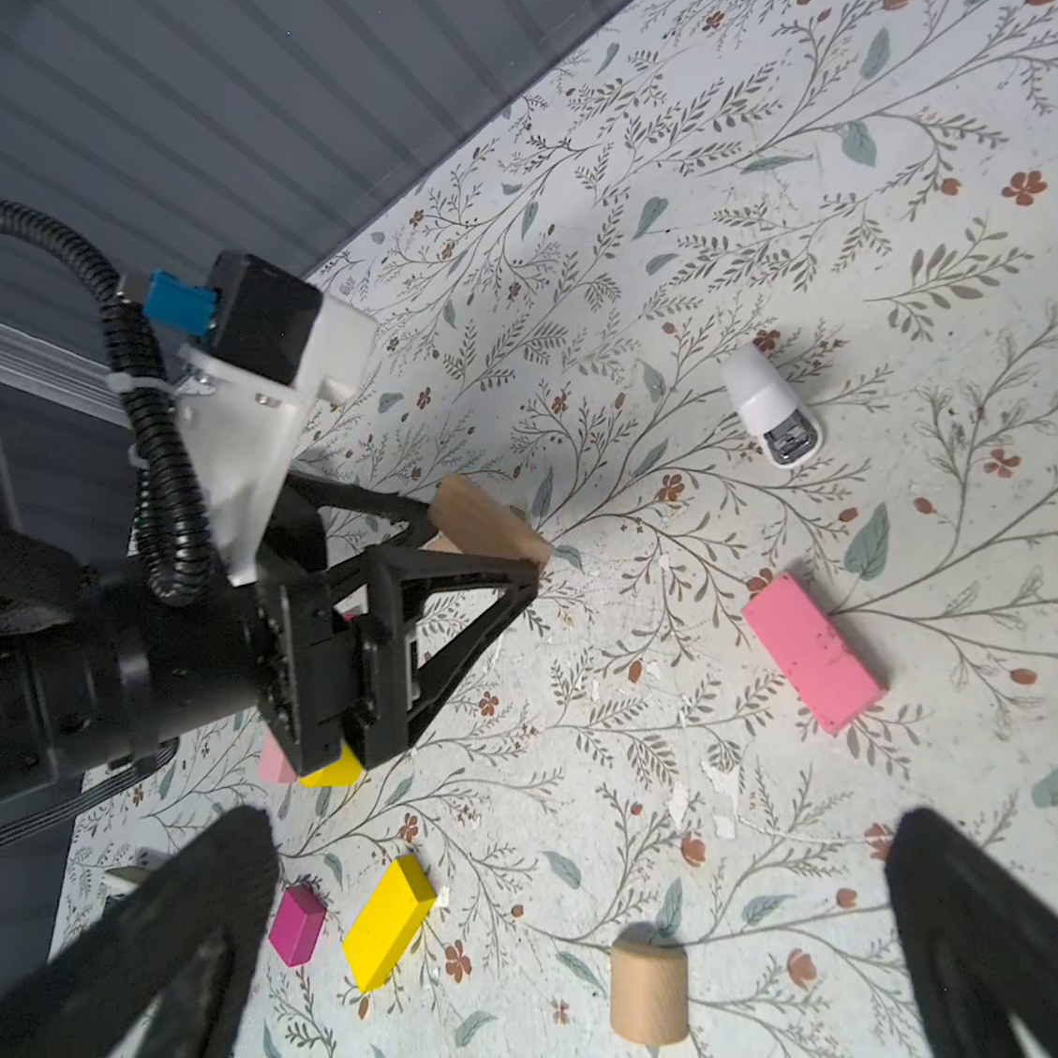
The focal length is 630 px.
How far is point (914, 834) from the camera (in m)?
0.09
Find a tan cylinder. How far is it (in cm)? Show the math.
Position in the image: (648, 993)
Opposite edges: (612, 993), (687, 993)
Size in the image = 687 - 612 = 75 px
True size ~ 3.2 cm
Distance from the camera = focal length * true size / size in the image = 630 * 3.2 / 75 = 26.9 cm
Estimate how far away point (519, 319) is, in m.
0.47
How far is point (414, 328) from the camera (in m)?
0.54
